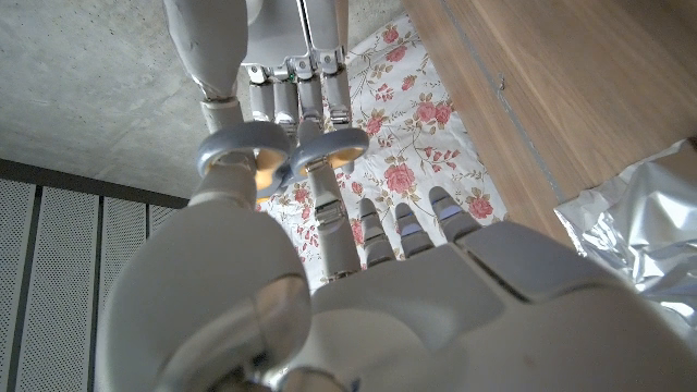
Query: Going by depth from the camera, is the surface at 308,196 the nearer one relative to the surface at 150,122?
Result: yes
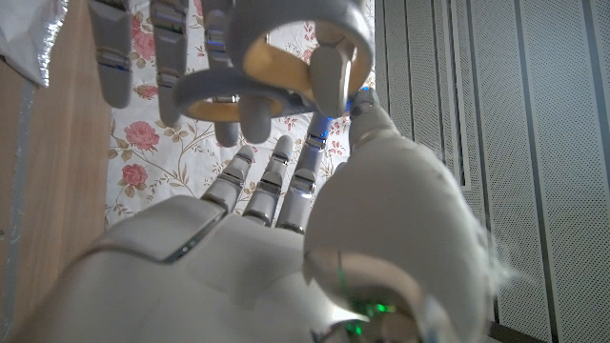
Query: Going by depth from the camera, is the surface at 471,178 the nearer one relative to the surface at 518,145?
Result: no
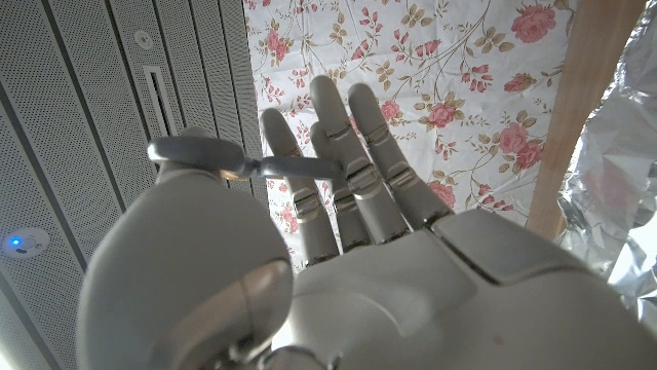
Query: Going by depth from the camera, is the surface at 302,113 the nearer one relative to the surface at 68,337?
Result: yes
